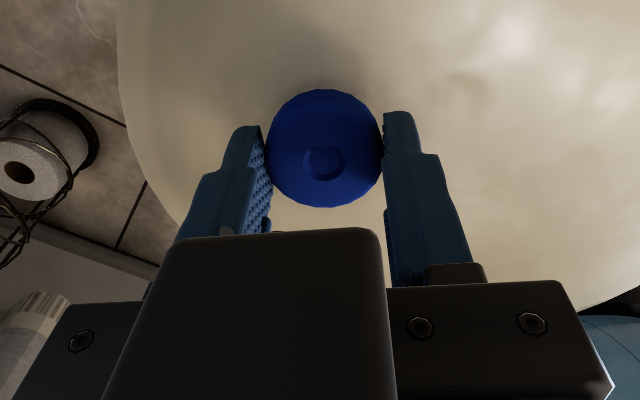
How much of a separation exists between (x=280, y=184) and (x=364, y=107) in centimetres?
4.3

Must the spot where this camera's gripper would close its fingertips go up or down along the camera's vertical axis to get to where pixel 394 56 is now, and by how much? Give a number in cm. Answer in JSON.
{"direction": "up", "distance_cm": 4.0}

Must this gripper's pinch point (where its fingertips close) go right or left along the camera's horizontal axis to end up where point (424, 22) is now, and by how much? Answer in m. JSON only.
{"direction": "right", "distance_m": 0.040}

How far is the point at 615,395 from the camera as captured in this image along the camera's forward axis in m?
0.364

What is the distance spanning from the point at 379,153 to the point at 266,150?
4.1 cm

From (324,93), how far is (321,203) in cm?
4.3

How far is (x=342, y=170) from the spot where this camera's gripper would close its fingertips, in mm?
12

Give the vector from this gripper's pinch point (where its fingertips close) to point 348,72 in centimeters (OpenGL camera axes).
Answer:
(1.0, 3.5, -1.5)

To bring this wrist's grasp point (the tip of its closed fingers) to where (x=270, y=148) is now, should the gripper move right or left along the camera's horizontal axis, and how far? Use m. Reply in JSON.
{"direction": "left", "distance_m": 0.020}

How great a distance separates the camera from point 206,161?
8.00 inches

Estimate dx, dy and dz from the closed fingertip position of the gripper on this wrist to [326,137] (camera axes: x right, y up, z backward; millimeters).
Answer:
(0, 2, 15)

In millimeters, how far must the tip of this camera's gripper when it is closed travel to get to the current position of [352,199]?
22

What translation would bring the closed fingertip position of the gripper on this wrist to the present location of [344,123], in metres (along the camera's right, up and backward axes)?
(0.007, 0.007, 0.018)

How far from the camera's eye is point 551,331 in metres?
0.064

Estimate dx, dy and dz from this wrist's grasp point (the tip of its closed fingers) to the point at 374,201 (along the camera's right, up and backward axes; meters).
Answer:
(0.027, -0.020, -0.059)

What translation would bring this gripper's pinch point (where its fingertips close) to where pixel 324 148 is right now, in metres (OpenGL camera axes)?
(0.000, -0.001, 0.010)

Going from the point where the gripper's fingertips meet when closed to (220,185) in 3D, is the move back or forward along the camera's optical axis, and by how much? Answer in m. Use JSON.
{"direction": "back", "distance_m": 0.035}

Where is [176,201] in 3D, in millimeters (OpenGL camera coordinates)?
(-79, -1, -221)

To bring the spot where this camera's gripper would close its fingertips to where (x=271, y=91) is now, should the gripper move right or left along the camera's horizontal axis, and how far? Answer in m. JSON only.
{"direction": "left", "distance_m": 0.023}

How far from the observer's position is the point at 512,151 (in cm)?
19.7
